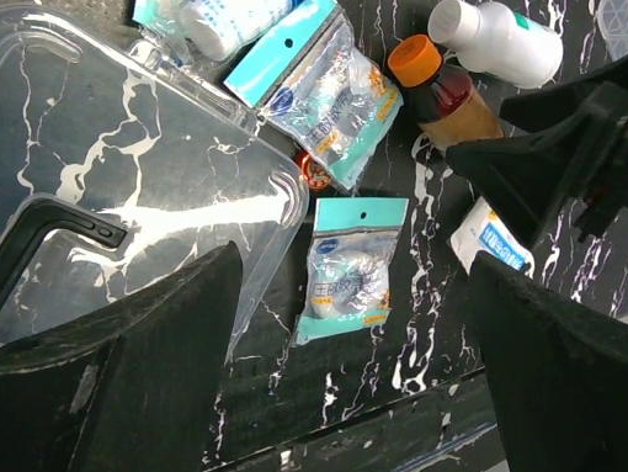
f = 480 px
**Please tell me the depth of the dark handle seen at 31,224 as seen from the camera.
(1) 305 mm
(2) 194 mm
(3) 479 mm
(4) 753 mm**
(2)

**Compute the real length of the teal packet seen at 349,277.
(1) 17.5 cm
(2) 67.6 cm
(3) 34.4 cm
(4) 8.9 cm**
(4)

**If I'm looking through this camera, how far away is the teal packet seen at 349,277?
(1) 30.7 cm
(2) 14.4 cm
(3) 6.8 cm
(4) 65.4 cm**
(1)

